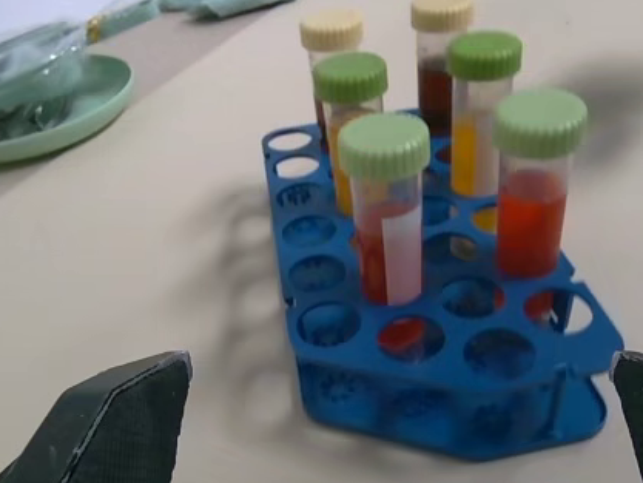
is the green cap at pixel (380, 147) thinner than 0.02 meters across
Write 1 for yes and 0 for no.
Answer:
0
